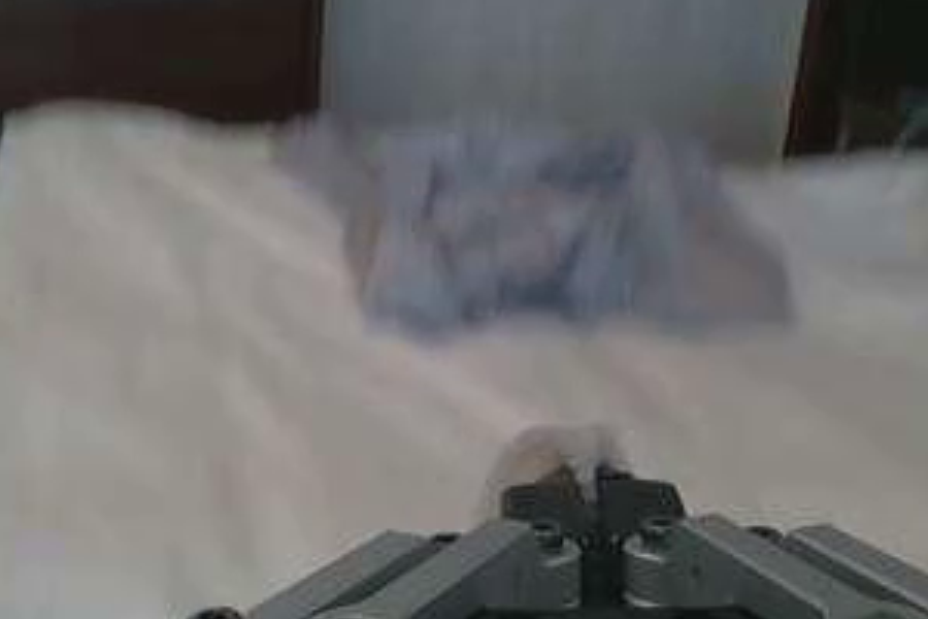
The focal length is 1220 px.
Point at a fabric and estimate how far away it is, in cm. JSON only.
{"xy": [481, 224], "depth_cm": 102.1}
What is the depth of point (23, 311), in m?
0.897
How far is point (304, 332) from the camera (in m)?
0.919
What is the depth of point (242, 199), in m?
1.248
